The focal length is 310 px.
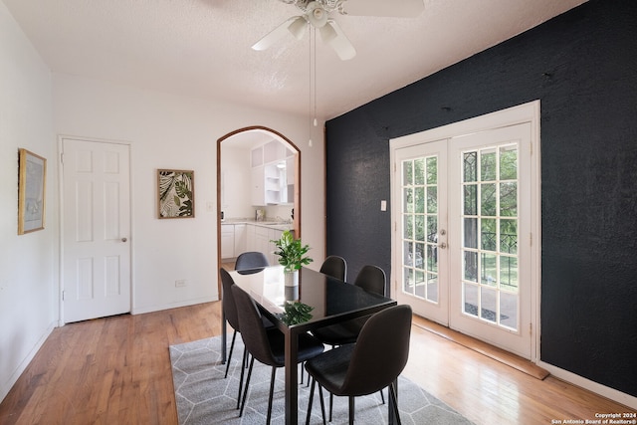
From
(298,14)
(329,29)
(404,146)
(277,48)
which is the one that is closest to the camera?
(329,29)

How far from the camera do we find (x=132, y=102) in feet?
11.9

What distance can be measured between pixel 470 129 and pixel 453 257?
125cm

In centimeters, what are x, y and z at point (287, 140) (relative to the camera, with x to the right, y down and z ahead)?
(-47, -108, 471)

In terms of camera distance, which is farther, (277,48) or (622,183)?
(277,48)

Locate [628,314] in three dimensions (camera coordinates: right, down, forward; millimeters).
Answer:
(1992, 652, 2002)

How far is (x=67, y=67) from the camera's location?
313 centimetres

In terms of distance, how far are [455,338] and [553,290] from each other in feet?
3.27

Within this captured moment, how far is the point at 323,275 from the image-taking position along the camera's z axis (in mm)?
2605

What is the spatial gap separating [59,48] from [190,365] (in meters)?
2.98

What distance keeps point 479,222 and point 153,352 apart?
10.5ft

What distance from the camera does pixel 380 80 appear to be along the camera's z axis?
3480 mm

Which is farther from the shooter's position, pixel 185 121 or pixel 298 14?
pixel 185 121

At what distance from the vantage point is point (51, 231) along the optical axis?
3.21 meters

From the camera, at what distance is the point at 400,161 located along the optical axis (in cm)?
374

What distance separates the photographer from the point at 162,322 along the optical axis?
343 cm

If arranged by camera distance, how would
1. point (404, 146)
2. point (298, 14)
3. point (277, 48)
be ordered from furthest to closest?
point (404, 146), point (277, 48), point (298, 14)

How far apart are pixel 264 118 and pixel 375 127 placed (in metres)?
1.61

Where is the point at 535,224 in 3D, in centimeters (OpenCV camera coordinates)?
(174, 10, 249)

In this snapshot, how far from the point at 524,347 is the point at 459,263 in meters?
0.86

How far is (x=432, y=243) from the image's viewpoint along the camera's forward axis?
11.1 feet

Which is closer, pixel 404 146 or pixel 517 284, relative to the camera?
pixel 517 284

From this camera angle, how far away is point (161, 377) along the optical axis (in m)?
2.36
